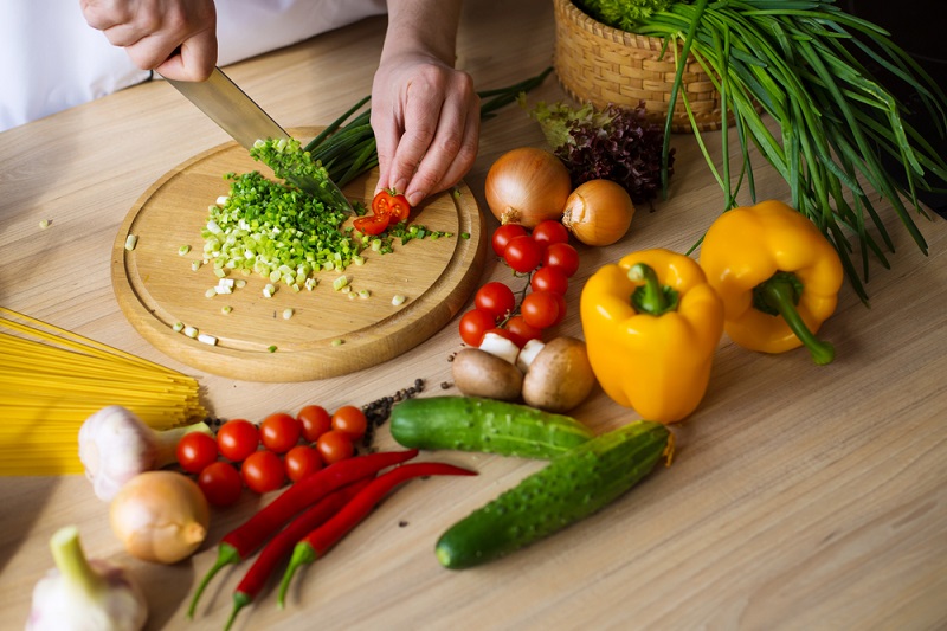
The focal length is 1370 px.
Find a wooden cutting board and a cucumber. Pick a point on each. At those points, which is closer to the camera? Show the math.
Wooden cutting board: pixel (317, 309), depth ≈ 89.8 cm
Cucumber: pixel (555, 494), depth ≈ 75.8 cm
Compare the depths: 75.8 < 89.8
Answer: cucumber
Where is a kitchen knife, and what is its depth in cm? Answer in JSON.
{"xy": [250, 127], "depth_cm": 96.4}
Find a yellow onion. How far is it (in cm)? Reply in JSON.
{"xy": [160, 516], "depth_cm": 74.5}
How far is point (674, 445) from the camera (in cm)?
80.9
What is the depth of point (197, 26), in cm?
89.4
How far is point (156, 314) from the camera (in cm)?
90.1
